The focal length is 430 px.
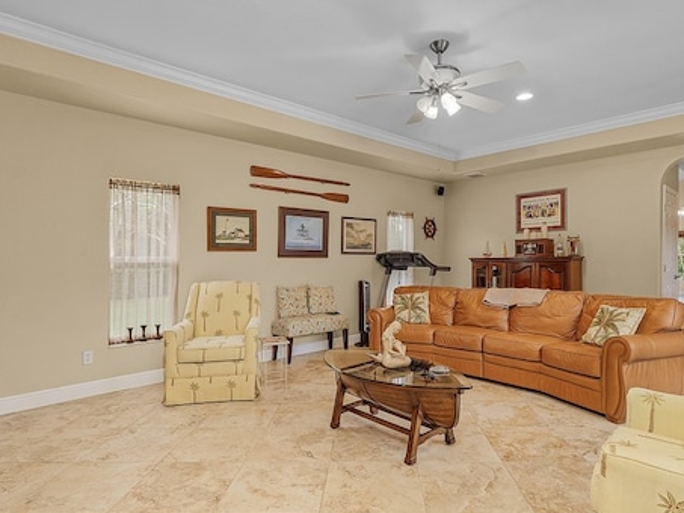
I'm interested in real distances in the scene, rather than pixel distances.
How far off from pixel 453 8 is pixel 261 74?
73.6 inches

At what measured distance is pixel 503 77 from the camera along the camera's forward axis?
119 inches

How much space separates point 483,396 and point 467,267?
374cm

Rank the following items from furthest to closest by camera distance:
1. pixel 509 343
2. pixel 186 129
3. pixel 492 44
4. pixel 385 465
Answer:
pixel 186 129
pixel 509 343
pixel 492 44
pixel 385 465

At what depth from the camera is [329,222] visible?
234 inches

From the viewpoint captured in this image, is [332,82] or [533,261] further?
[533,261]

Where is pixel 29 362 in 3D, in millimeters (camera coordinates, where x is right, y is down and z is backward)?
(-2623, 907, -3726)

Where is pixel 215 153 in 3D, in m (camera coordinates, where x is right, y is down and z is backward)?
(-1.39, -1.14, -4.89)

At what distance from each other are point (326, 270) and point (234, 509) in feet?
13.0

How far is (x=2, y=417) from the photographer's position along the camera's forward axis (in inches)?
137

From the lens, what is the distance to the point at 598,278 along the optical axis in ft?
18.6

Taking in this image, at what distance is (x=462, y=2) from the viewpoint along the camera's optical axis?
2.80m

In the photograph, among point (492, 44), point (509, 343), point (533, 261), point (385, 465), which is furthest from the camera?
point (533, 261)

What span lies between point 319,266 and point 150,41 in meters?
3.20

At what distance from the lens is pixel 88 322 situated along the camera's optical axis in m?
4.05

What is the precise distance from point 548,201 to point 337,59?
4085 millimetres

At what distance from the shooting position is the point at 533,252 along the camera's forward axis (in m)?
6.12

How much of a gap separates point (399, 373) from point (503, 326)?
2050 millimetres

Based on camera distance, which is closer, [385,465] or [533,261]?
[385,465]

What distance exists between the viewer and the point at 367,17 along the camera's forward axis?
3.01 meters

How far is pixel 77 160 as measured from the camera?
4011 mm

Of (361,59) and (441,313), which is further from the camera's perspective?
(441,313)

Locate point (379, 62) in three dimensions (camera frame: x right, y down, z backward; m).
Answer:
(0.33, -1.63, -3.66)
